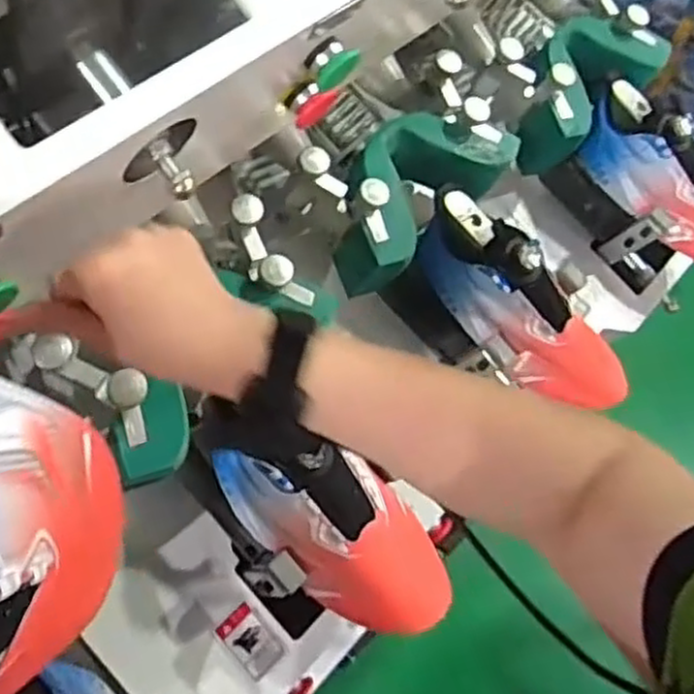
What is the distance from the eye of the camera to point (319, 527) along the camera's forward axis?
0.597m

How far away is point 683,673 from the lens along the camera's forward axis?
0.967 feet

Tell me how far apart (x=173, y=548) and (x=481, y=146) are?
18.98 inches

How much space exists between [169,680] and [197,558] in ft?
0.319

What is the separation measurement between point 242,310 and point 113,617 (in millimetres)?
374

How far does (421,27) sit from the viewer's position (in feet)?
2.415

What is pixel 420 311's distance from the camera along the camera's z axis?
2.620 feet

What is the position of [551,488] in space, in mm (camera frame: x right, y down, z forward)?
(98, 68, 379)

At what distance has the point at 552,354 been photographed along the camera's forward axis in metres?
0.733

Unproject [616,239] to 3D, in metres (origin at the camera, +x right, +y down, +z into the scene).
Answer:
(0.315, -0.128, 0.897)

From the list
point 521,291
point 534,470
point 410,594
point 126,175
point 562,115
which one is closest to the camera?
point 534,470

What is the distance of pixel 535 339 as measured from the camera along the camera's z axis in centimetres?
72.9

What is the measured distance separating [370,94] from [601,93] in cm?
26.4

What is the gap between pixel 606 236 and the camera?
0.903m

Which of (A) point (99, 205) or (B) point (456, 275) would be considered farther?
(B) point (456, 275)

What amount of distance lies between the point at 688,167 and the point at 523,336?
0.294 meters

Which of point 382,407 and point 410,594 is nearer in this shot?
point 382,407

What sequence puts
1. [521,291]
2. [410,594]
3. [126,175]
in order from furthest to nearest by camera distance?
[521,291] → [410,594] → [126,175]

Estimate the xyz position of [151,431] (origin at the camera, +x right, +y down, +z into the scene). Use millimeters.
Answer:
(-149, 63, 568)

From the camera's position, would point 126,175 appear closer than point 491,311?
Yes

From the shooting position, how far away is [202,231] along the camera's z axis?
25.97 inches

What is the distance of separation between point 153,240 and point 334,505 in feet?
0.989

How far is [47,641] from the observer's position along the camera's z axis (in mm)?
324
